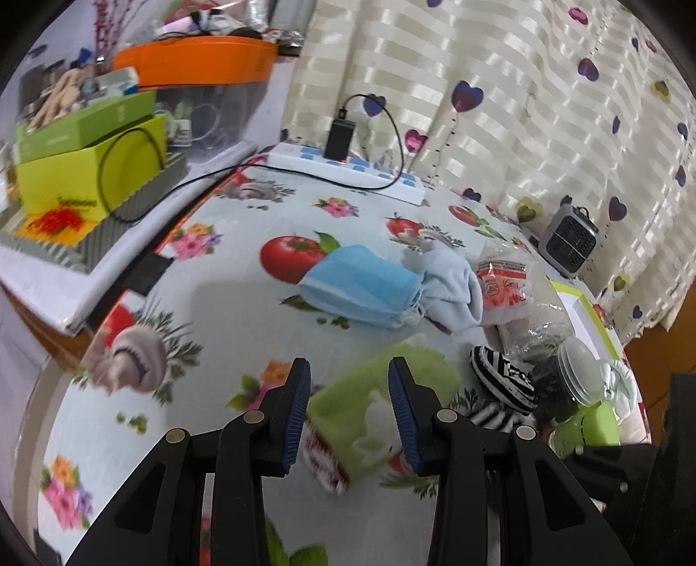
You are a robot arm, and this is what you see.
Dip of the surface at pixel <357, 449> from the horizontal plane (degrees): 17
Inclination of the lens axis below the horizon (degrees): 42
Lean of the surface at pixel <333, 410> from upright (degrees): 84
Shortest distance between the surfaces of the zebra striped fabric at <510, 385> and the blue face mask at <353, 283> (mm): 53
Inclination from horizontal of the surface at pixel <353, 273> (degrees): 25
